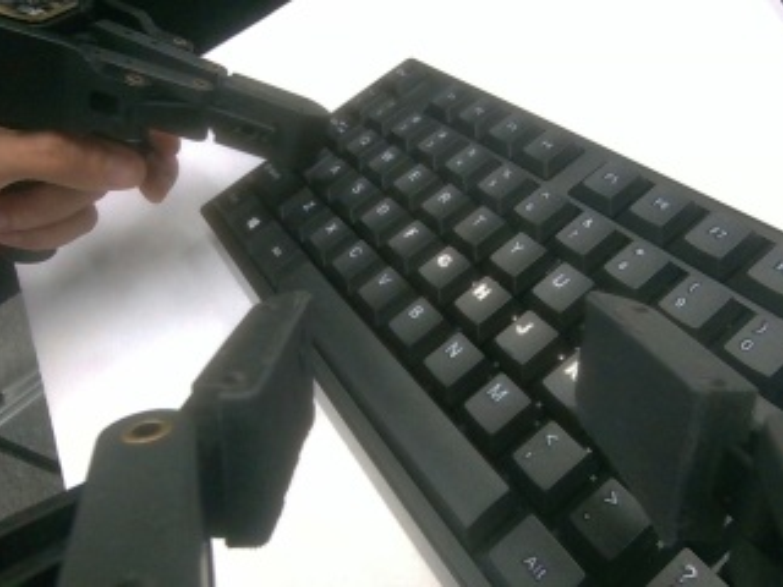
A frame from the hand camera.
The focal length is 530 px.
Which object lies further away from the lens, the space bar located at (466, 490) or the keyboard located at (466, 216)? the keyboard
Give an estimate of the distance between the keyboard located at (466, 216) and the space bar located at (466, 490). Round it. 10 centimeters
